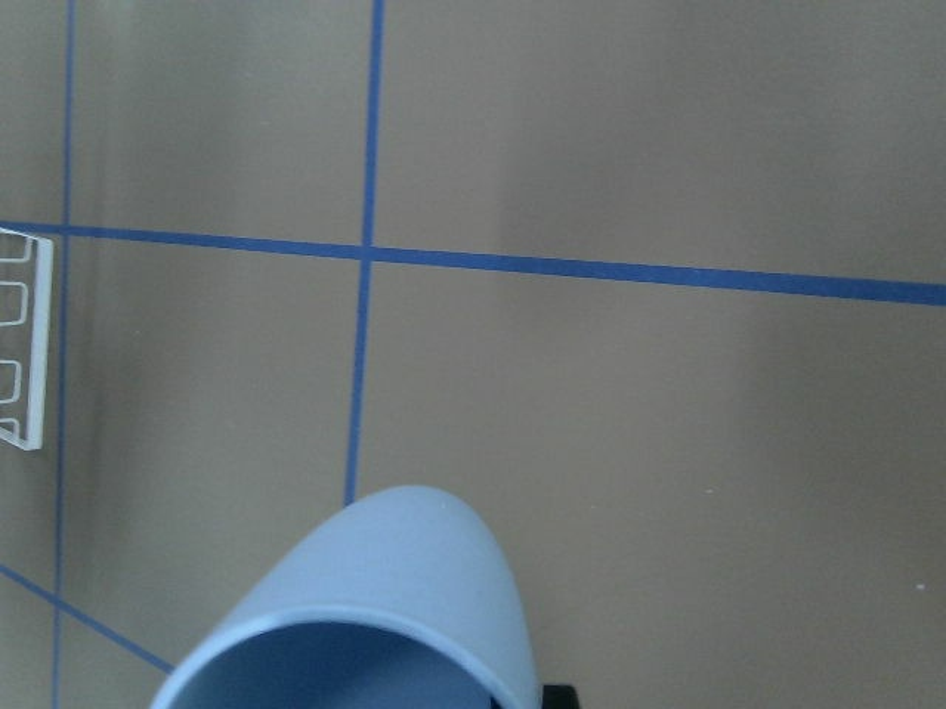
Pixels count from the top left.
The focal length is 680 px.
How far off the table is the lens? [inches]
15.2 inches

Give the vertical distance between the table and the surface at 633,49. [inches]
0.0 inches

